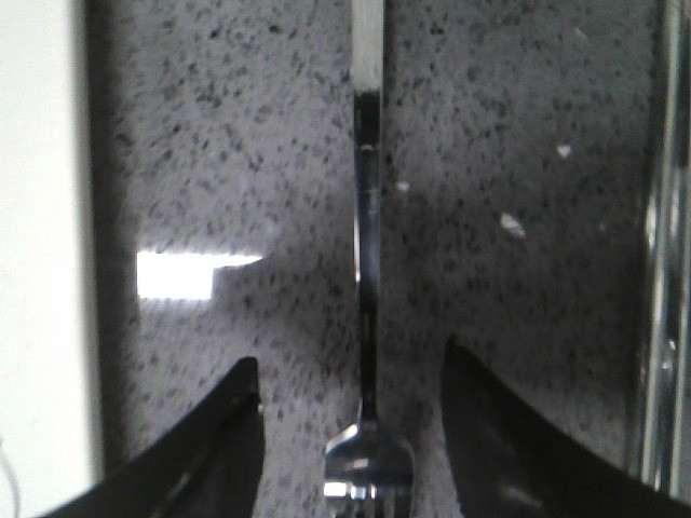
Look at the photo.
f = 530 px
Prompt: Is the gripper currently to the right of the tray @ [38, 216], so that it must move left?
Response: Yes.

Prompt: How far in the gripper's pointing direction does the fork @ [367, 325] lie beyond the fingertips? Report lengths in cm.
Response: 3.0 cm ahead.

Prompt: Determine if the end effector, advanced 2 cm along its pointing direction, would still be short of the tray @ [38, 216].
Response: Yes.

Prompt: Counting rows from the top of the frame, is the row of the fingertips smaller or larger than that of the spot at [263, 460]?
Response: The row number is smaller for the fingertips.

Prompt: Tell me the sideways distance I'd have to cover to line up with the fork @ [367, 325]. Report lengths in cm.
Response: Looks like 0.4 cm to the right.

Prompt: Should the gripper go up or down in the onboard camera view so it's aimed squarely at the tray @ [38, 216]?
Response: The answer is up.

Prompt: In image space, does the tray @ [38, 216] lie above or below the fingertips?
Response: In the picture, the tray @ [38, 216] is above the fingertips.

